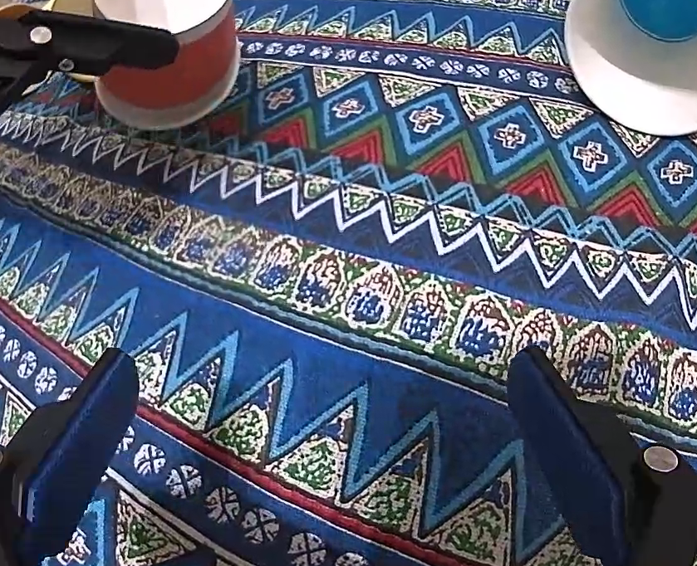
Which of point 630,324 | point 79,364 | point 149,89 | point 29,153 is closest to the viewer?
point 630,324

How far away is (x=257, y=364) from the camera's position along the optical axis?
161 mm

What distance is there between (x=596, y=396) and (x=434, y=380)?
0.049 metres

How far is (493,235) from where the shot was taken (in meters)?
0.170

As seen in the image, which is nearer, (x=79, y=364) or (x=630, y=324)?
(x=630, y=324)

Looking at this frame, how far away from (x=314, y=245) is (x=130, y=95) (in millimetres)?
108

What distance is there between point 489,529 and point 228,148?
18.7 centimetres

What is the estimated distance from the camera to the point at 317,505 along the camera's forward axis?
5.27 inches

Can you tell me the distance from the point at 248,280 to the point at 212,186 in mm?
52

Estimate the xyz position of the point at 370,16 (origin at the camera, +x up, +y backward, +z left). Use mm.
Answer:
(152, -264, -15)

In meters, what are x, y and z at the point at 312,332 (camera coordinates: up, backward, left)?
(-0.016, -0.164, 0.011)

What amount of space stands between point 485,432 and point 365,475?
3.5cm

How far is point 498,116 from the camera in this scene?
0.661 ft

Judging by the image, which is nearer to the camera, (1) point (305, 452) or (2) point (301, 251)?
(1) point (305, 452)

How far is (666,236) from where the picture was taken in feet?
0.501

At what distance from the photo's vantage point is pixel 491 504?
0.410 ft

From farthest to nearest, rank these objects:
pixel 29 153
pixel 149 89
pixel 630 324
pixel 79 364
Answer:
pixel 29 153 > pixel 149 89 > pixel 79 364 > pixel 630 324

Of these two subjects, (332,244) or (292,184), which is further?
(292,184)

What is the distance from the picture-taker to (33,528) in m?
0.064

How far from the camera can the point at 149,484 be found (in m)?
0.143

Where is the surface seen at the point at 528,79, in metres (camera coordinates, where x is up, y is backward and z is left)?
(0.091, -0.210, -0.084)

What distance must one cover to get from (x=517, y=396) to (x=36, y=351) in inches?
6.98

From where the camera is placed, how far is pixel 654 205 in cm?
16.1
